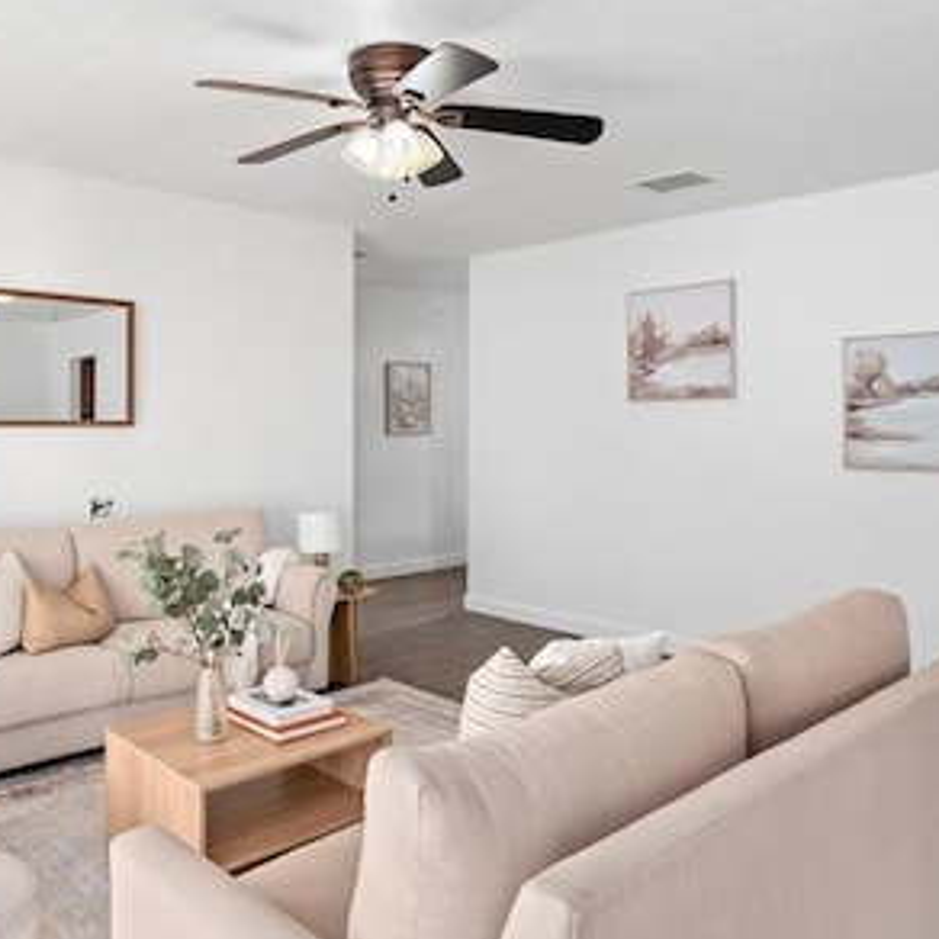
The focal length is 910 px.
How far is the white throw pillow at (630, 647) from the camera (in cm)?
204.9
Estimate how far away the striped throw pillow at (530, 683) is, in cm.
192.7
